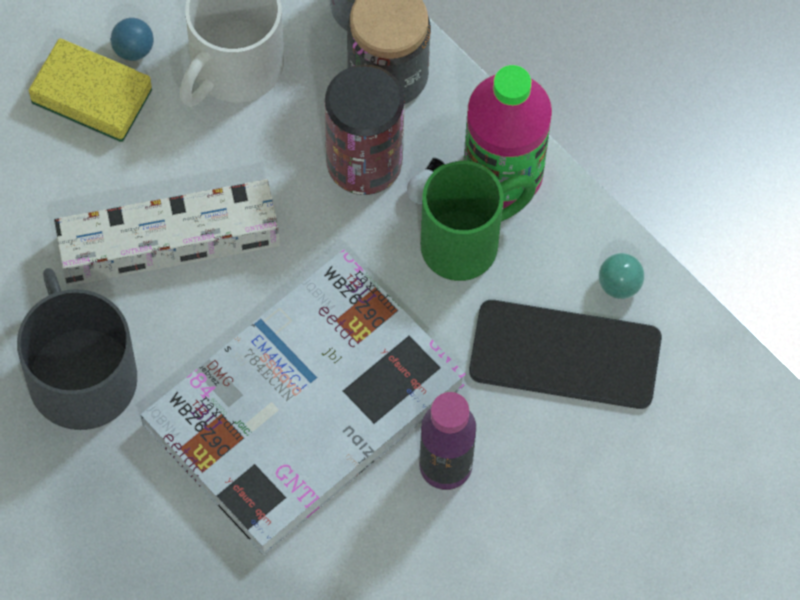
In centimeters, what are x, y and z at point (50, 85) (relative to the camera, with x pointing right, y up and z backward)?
(-30.1, 18.5, -248.0)

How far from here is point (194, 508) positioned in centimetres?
235.7

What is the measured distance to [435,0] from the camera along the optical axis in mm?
3566

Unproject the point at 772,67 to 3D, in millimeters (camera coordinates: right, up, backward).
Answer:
(458, 286, -3536)

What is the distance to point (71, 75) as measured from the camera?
248.4 centimetres

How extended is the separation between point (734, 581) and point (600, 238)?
0.32 meters

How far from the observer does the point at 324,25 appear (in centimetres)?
253.4

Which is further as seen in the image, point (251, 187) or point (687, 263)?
point (687, 263)

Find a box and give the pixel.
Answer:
(167, 232)

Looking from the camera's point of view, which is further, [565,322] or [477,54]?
[477,54]

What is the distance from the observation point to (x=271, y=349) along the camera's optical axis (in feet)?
7.83

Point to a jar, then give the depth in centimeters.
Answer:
(392, 40), 241.1 centimeters

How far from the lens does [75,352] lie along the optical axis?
2.41m

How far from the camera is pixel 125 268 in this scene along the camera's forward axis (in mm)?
2425

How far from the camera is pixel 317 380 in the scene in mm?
2375

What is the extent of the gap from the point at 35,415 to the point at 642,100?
132.2 cm

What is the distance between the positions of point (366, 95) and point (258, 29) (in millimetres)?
196

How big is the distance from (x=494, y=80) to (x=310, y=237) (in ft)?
0.77
